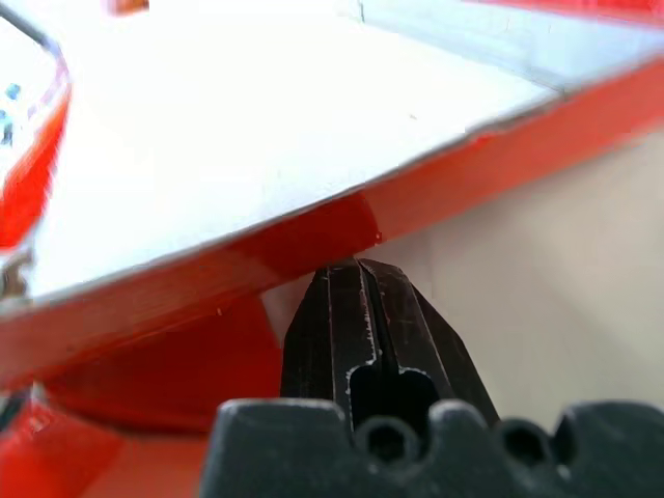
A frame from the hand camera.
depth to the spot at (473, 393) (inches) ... 2.3
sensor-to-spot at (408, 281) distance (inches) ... 3.0
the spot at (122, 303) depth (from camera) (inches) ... 2.8
